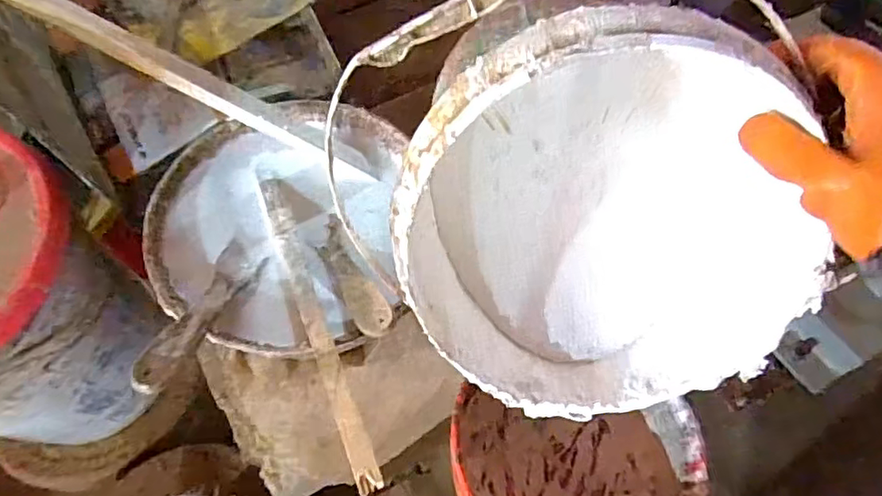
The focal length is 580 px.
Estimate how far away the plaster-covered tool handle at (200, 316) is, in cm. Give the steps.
Opposite edges: (257, 247), (134, 389)
Physical size ≈ 15.8 cm
Size in pixels = sqrt((257 - 134)^2 + (389 - 247)^2) = 188 px
Distance from the camera = focal length * physical size / size in pixels = 580 * 15.8 / 188 = 48.7 cm
